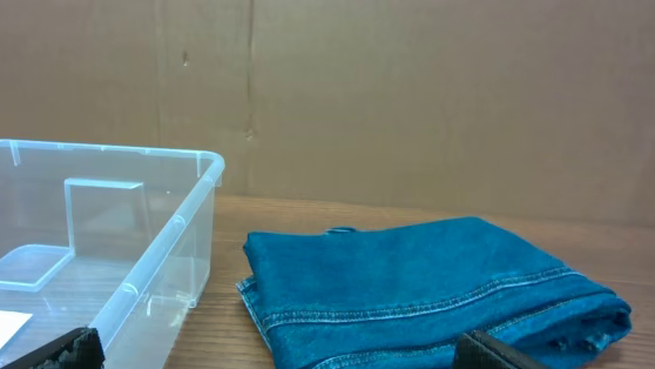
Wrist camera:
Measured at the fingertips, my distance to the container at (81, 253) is 0.43 m.
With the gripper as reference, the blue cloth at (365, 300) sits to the right.
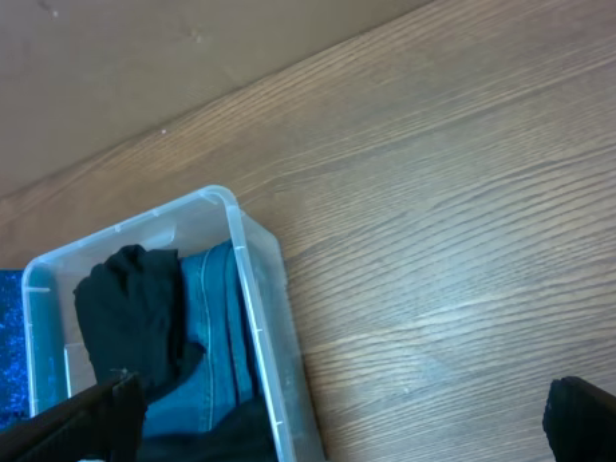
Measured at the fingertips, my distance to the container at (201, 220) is 0.41 m.
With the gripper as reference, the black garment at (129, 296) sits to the left.
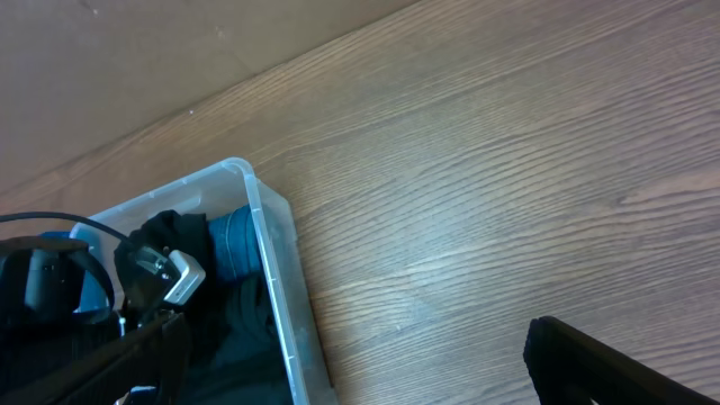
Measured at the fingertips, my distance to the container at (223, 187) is 0.41 m.
